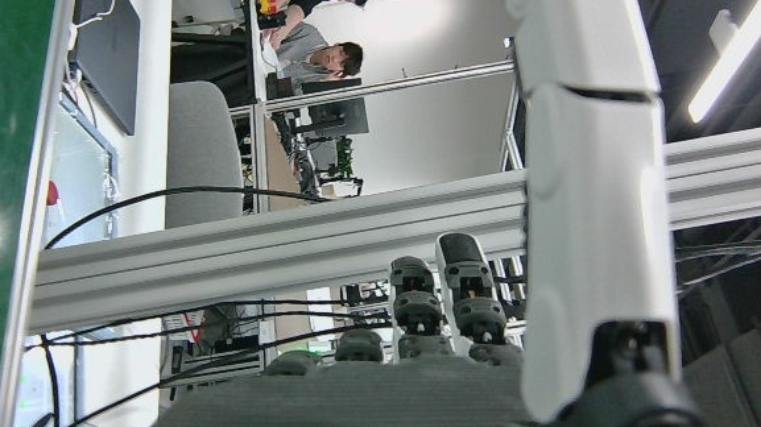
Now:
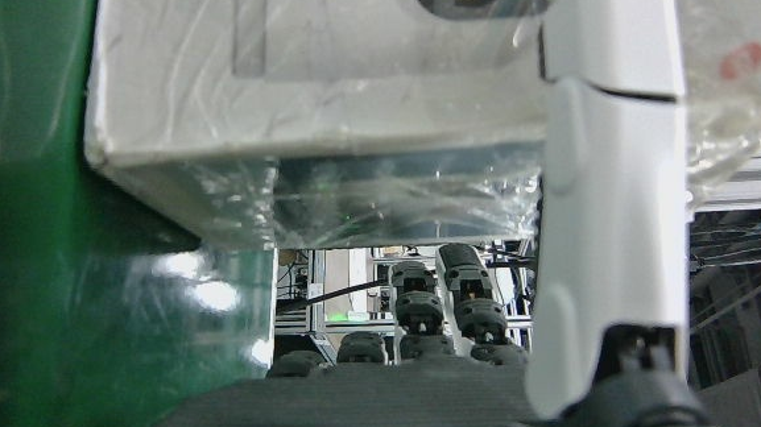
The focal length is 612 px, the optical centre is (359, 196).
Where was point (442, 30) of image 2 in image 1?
out of view
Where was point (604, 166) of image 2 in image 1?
moved
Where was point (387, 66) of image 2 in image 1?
out of view
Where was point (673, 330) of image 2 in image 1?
on the gripper
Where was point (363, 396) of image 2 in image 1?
on the gripper
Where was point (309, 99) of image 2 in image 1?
out of view
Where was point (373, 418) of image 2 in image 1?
on the gripper
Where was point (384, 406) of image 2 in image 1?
on the gripper
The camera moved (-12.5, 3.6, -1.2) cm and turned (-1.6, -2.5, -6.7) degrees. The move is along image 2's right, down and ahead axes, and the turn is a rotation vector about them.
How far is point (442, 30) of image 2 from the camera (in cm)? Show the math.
Match in image 1: out of view, so can't triangulate
Depth by eye ≈ 9.2 cm
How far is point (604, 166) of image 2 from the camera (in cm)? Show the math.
Match in image 1: it moved, so can't triangulate
Depth by eye ≈ 6.7 cm
